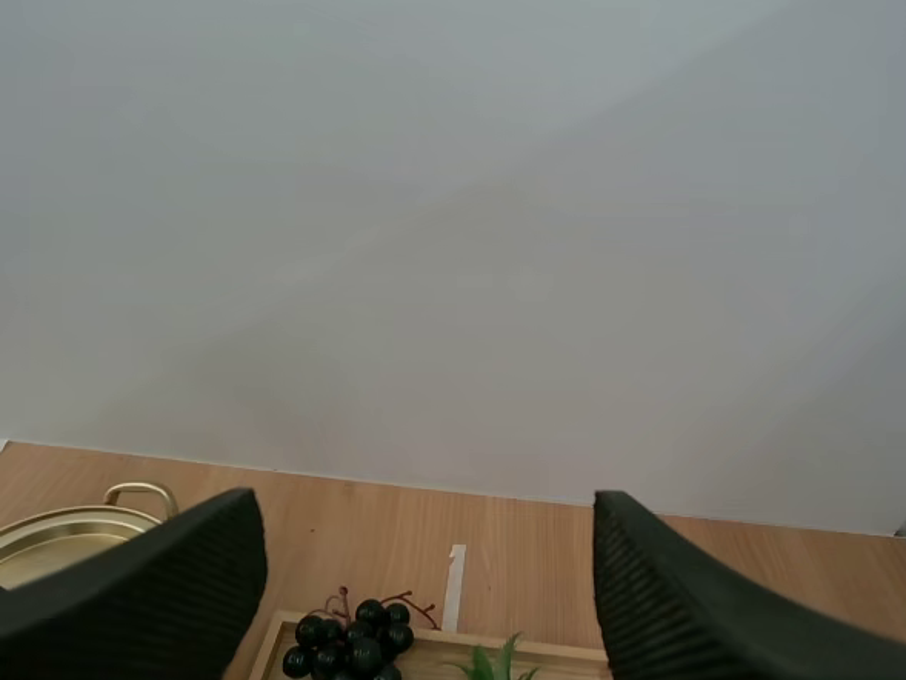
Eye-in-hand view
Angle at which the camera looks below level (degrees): 37
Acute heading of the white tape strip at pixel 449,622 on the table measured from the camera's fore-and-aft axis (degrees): 5
